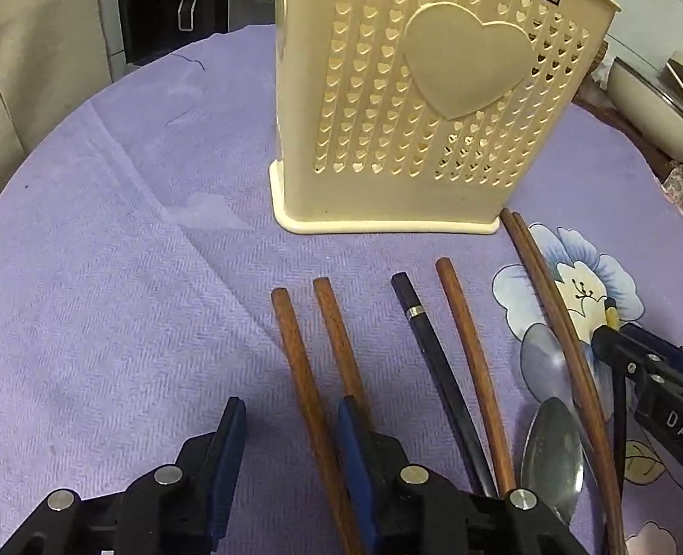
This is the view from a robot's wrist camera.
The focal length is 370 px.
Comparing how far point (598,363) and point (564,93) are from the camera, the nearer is point (564,93).
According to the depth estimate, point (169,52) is 68.6 centimeters from the camera.
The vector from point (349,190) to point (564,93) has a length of 11.6 centimeters.
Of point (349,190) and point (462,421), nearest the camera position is point (462,421).
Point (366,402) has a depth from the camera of 13.1 centimeters.
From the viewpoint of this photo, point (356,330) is 15.1 centimeters away.
